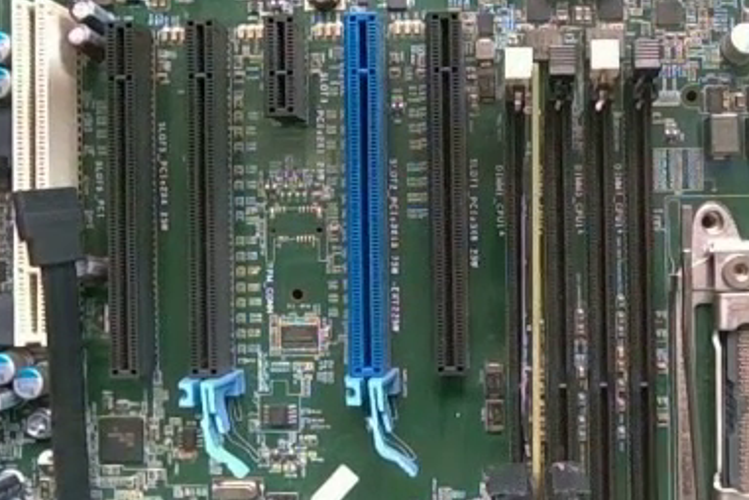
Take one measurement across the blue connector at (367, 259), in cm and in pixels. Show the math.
Physical span ≈ 10.9 cm
Endpoints: (349, 14), (383, 456)
Apparent span = √((383 - 349)² + (456 - 14)²) = 443 px
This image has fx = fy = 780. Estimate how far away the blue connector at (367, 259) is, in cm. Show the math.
Distance from the camera = focal length × physical span / apparent span = 780 × 10.9 / 443 = 19.2 cm
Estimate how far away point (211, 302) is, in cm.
19.9
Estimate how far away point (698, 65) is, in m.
0.200
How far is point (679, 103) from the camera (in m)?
0.200
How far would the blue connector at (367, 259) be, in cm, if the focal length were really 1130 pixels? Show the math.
Distance from the camera = focal length × physical span / apparent span = 1130 × 10.9 / 443 = 27.8 cm
